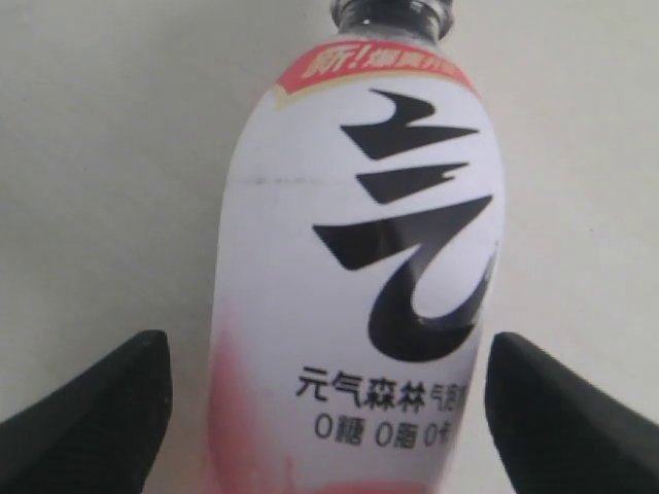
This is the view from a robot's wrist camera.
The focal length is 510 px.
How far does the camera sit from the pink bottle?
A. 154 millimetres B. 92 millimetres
B.
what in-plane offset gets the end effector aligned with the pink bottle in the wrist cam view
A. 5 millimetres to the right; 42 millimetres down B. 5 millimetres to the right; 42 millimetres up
B.
